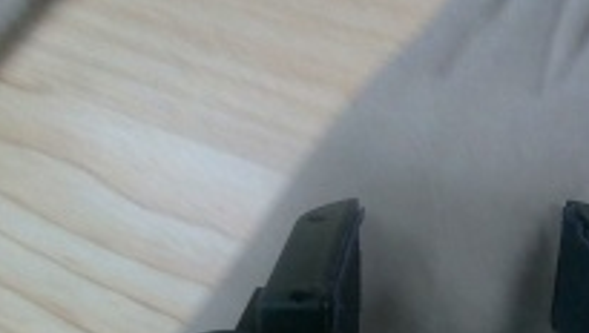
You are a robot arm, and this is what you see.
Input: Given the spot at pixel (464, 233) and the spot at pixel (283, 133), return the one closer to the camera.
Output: It looks like the spot at pixel (464, 233) is nearer.
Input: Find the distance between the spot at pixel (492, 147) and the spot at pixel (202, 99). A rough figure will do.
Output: About 7 cm apart.
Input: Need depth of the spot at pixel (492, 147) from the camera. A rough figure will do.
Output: Its depth is about 12 cm.
